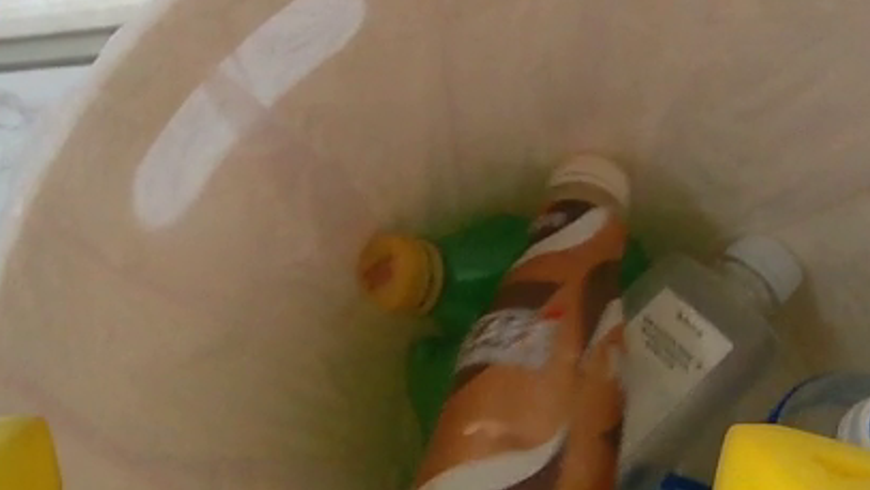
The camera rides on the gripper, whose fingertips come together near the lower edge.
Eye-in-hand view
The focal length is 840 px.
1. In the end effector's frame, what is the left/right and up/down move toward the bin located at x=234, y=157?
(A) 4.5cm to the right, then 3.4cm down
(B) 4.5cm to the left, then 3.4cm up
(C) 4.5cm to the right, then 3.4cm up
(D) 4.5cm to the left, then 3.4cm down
D
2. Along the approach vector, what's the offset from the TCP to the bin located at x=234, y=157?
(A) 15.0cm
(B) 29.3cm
A
